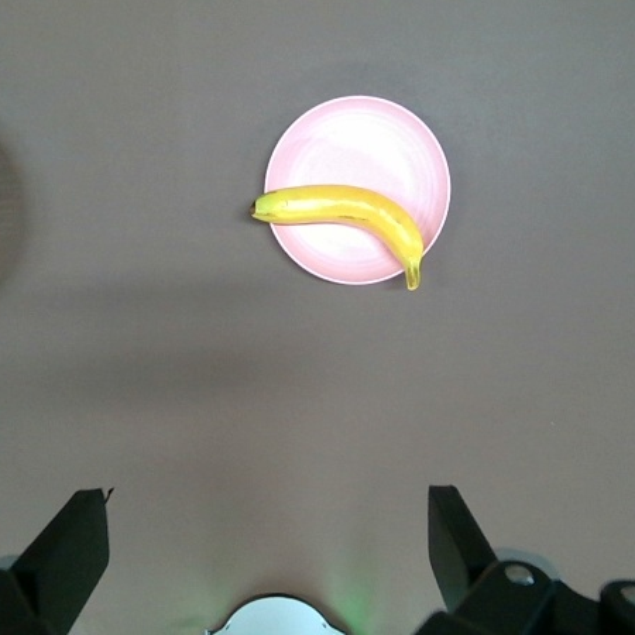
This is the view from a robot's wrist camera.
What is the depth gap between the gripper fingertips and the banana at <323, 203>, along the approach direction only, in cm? Still 41.4 centimetres.
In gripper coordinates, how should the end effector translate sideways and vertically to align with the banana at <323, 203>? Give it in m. You'd move 0.035 metres to the right and 0.110 metres up.
